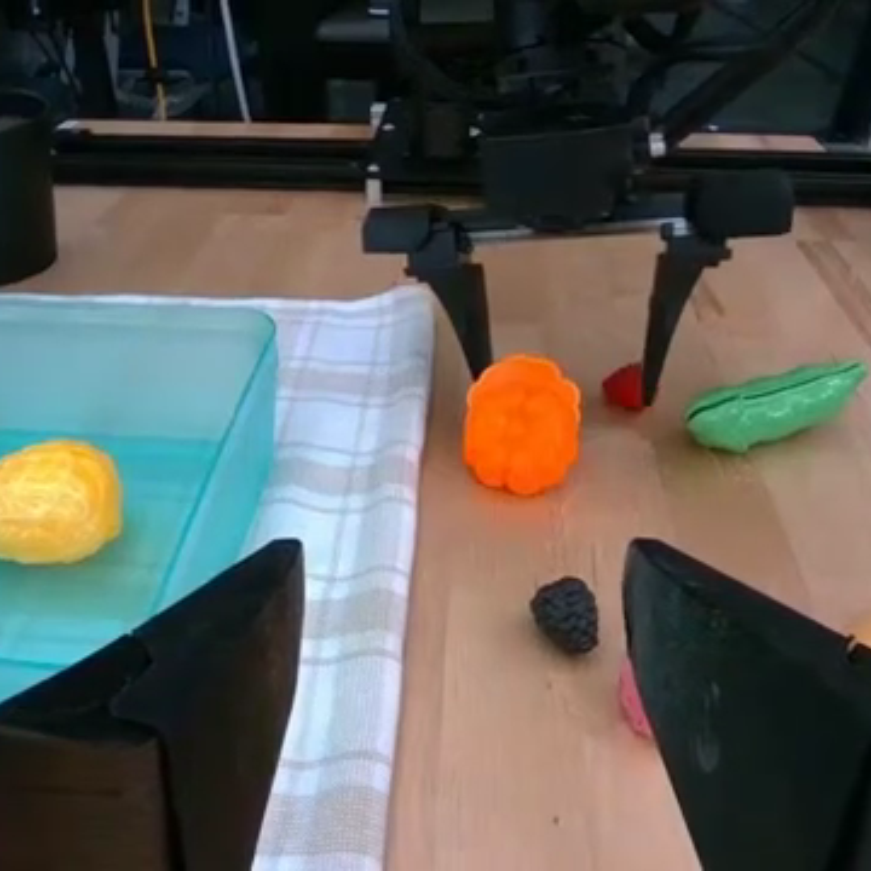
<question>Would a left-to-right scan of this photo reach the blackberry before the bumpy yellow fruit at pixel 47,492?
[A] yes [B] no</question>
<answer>[B]</answer>
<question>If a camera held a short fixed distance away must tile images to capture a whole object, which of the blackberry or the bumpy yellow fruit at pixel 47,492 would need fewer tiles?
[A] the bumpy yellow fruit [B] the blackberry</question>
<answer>[B]</answer>
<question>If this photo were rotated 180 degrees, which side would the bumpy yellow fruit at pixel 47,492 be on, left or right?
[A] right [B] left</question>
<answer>[A]</answer>
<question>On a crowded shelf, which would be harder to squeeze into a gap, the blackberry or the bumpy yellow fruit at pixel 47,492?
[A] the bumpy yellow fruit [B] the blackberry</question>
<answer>[A]</answer>
